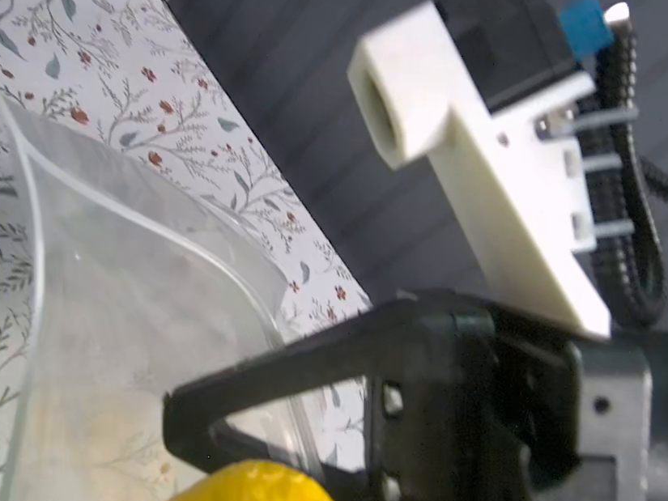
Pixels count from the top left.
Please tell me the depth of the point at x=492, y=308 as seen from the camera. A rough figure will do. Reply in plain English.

Maybe 147 mm.

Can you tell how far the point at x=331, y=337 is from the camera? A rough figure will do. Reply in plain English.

143 mm or so.

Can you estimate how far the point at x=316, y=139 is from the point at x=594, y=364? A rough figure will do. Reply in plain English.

approx 584 mm

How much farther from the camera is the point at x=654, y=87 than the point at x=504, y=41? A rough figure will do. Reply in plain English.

Close to 382 mm.

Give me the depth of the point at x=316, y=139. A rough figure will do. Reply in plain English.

I'd say 671 mm.

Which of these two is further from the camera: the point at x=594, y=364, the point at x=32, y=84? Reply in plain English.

The point at x=32, y=84 is the farther one.

